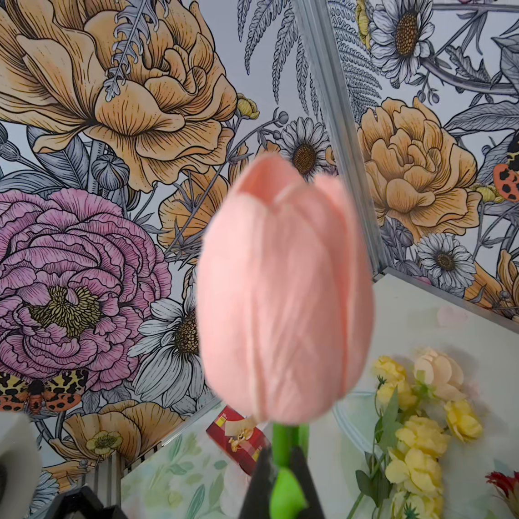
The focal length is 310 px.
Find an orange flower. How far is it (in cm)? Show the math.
Pixel: (420, 167)
Edges: (408, 106), (434, 232)
Apparent size = sqrt((434 - 408)^2 + (232 - 106)^2) = 129 px
Physical size: about 20.6 cm
Depth = focal length * physical size / apparent size = 310 * 20.6 / 129 = 49.5 cm
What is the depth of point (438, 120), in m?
0.44
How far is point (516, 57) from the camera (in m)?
0.33
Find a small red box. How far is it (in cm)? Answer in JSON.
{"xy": [244, 446], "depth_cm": 47.8}
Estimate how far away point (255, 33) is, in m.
0.48
